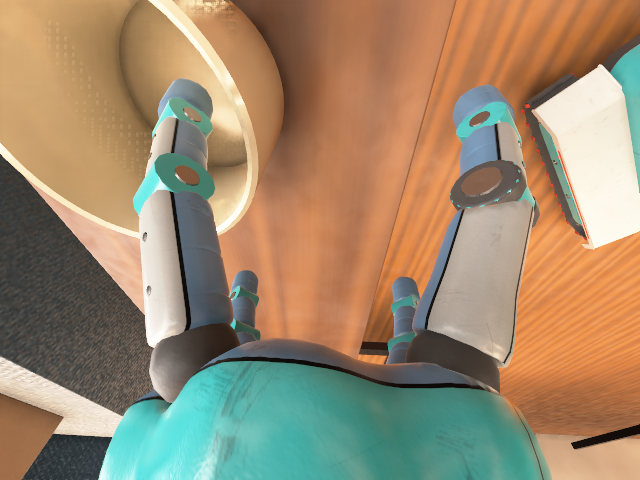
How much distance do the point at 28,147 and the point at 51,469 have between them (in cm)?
131.2

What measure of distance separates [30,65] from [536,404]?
9.433 ft

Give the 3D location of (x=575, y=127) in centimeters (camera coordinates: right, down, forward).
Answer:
(47.6, -21.0, 45.0)

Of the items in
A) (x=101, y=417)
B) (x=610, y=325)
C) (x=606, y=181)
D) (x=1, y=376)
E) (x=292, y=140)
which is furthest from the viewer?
(x=610, y=325)

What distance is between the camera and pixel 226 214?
0.382ft

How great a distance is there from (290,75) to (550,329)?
5.257 feet

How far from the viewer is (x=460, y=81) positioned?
0.52m

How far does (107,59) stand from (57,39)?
3.0 cm

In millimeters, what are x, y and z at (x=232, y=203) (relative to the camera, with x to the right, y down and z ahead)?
(-45, -19, 123)

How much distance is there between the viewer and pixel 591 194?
0.54m

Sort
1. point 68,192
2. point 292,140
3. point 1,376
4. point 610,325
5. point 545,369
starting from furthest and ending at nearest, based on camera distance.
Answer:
point 545,369
point 610,325
point 1,376
point 292,140
point 68,192

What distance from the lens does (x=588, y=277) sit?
906mm

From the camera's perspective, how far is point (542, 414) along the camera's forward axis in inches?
80.55

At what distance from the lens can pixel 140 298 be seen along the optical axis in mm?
299

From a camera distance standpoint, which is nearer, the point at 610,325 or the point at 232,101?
the point at 232,101

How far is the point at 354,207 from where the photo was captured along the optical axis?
197mm

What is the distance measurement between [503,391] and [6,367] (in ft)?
7.98

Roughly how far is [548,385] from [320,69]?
2.38m

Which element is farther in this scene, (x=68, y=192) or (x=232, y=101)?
(x=68, y=192)

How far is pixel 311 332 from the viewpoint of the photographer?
337 mm

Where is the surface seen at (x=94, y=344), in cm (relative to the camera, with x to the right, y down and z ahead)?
(-51.7, 24.0, 55.4)

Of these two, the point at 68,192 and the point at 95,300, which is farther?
the point at 95,300

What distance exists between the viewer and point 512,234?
0.162 ft
